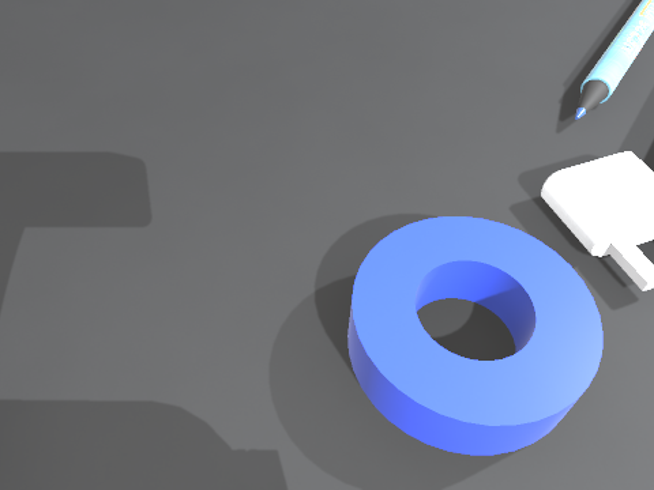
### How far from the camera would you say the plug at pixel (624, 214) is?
Measured from the camera, the plug at pixel (624, 214) is 193 millimetres away.

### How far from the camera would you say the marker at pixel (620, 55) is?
Measured from the camera, the marker at pixel (620, 55) is 254 millimetres away.

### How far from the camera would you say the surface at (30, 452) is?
Measured from the camera, the surface at (30, 452) is 152 millimetres away.

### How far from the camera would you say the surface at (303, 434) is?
Measured from the camera, the surface at (303, 434) is 158 millimetres away.

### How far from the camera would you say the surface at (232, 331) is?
Measured from the camera, the surface at (232, 331) is 177 millimetres away.

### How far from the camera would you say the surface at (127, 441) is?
Measured from the camera, the surface at (127, 441) is 155 millimetres away.

